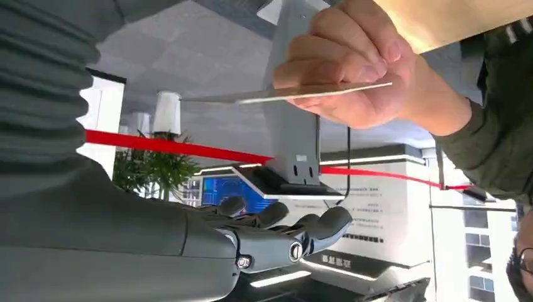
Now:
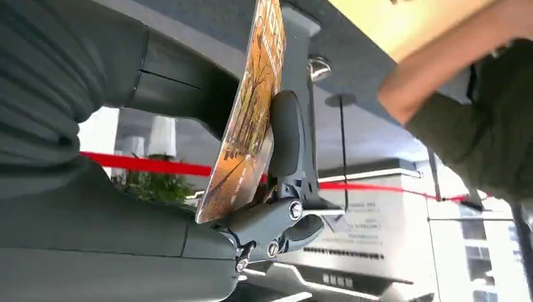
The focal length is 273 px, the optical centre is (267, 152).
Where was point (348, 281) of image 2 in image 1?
[346, 262]
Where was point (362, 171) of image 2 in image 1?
[367, 156]
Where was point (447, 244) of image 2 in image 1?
[447, 231]
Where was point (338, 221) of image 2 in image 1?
[338, 204]
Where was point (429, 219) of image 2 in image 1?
[431, 206]
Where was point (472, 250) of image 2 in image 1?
[472, 237]
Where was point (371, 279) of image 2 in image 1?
[369, 261]
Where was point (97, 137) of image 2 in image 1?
[103, 113]
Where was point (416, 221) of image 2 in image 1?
[418, 208]
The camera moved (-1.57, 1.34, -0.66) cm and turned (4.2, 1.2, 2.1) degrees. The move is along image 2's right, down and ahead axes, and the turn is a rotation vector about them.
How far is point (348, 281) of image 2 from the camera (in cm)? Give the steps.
Same point in image 1: (346, 262)
Lens distortion: small
With the camera's turn undone = (346, 262) rotated by (-4.2, -1.2, -2.1) degrees = (347, 282)
Parallax in x = 347 - 348 = -1 px, too small to triangulate
Estimated depth: about 509.7 cm
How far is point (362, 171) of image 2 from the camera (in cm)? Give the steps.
Same point in image 1: (367, 156)
Lens distortion: small
With the camera's turn undone = (367, 156) rotated by (-4.2, -1.2, -2.1) degrees = (361, 172)
Parallax in x = 361 - 362 = -1 px, too small to triangulate
Estimated depth: about 533.6 cm
